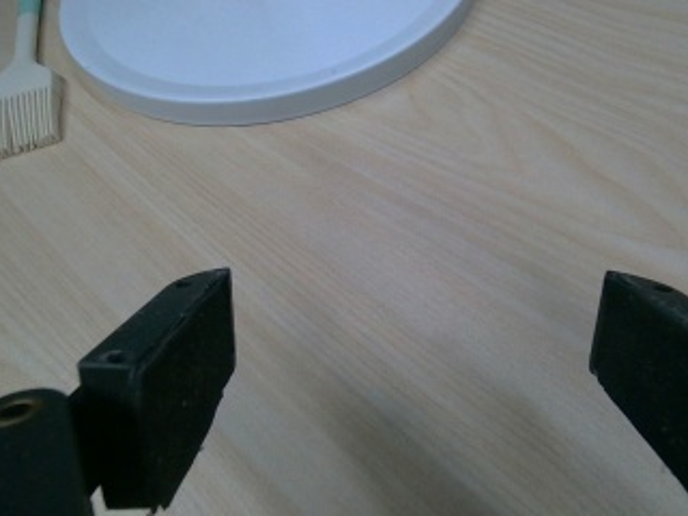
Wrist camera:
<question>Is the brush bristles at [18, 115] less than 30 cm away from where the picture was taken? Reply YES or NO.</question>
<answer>YES.</answer>
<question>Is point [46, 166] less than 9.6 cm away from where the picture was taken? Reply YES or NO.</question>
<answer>NO.</answer>
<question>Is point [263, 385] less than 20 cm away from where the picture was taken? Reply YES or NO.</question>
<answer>YES.</answer>
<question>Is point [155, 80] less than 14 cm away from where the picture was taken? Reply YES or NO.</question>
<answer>NO.</answer>
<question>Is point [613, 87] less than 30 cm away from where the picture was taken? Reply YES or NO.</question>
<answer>YES.</answer>
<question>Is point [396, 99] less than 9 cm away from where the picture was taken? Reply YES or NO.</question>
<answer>NO.</answer>
